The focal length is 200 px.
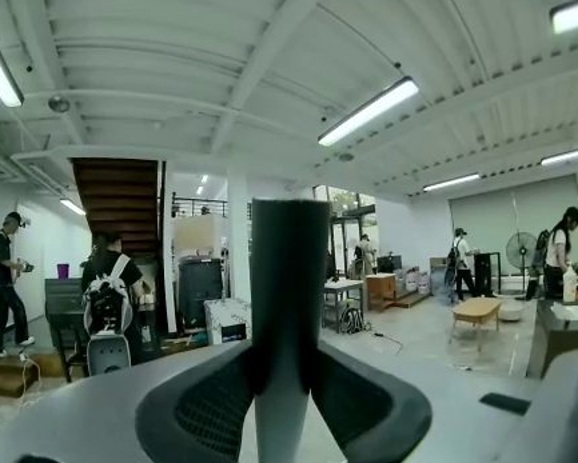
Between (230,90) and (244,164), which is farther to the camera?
(244,164)

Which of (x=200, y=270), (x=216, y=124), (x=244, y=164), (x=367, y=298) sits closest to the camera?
(x=216, y=124)

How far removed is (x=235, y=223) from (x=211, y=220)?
1383 mm

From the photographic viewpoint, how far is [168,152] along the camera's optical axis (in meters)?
2.262

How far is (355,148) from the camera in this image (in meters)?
2.940

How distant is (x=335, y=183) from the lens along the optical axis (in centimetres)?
398.6

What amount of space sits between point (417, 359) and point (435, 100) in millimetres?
2986

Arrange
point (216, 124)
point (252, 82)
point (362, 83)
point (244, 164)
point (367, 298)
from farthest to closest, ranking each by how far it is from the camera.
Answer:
point (367, 298) > point (244, 164) > point (216, 124) > point (362, 83) > point (252, 82)

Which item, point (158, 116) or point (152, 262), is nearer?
point (158, 116)

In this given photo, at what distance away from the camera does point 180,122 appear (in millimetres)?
2068

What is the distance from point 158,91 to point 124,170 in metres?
1.533

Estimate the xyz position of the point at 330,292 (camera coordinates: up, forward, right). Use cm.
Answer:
(-100.5, 319.4, 68.8)

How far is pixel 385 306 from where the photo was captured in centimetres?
405.8

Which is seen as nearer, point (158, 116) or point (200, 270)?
point (158, 116)

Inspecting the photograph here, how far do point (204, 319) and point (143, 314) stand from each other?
103.7 cm

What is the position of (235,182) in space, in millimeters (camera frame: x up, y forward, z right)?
(701, 2750, -742)

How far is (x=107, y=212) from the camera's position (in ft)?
8.849

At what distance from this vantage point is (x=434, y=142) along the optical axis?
2.715 metres

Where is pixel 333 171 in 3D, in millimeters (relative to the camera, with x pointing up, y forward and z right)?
(1178, 3865, 860)

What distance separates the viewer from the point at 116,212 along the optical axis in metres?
2.792

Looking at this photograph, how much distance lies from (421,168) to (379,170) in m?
0.889

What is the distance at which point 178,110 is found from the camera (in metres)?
1.876

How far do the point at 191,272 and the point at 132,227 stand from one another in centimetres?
179.8
